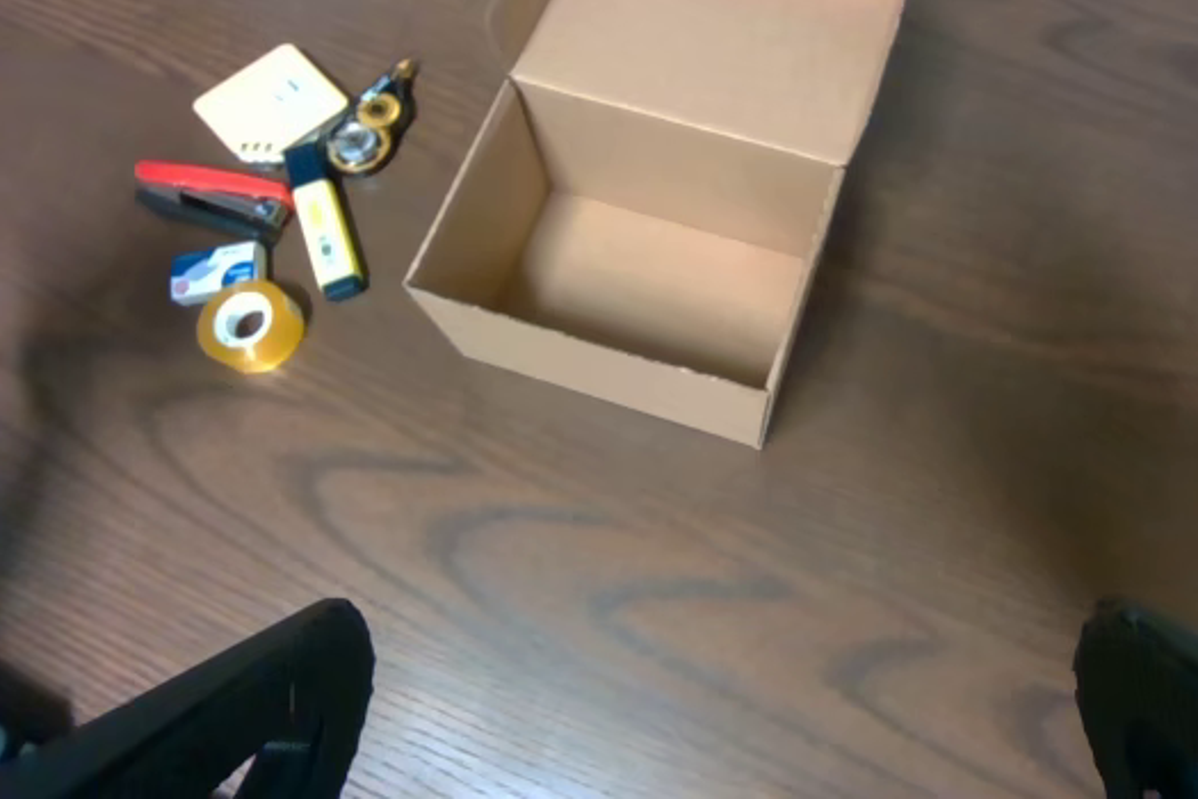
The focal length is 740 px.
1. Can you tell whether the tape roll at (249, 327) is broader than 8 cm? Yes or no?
no
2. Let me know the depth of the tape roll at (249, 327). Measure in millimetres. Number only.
464
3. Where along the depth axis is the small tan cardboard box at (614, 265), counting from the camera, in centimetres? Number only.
47.7
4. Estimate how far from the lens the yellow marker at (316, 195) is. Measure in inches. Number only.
18.8
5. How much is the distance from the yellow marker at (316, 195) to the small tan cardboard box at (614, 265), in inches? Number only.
7.9
